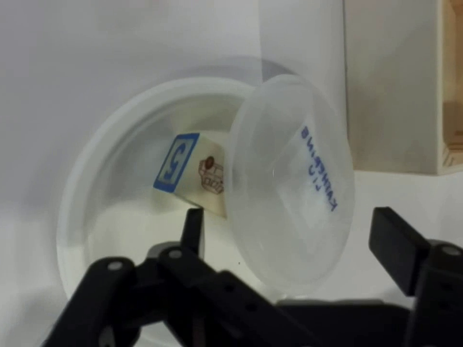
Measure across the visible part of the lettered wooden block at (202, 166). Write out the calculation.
Actual size ≈ 3.0 cm
Opposite edges: (188, 202), (213, 141)
Apparent size = sqrt((213 - 188)^2 + (202 - 141)^2) = 66 px
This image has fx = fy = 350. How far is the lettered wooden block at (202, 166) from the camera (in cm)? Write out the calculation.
Depth = focal length * actual size / apparent size = 350 * 3.0 / 66 = 15.9 cm
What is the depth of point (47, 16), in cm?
15.0
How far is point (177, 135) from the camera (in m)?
0.174
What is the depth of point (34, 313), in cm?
15.3
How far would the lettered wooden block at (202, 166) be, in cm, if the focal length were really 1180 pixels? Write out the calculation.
Depth = focal length * actual size / apparent size = 1180 * 3.0 / 66 = 53.6 cm
